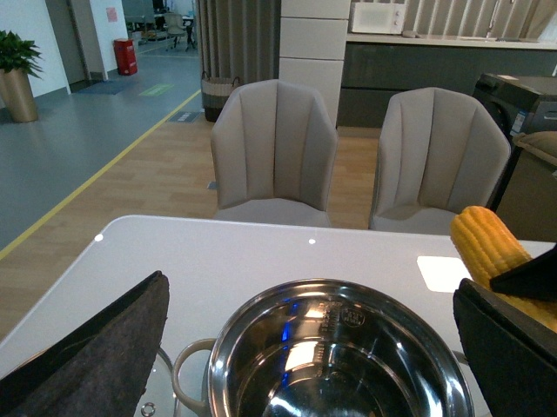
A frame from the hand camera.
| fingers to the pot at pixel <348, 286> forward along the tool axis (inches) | 9.5 |
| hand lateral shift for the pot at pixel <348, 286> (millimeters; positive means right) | 77 |
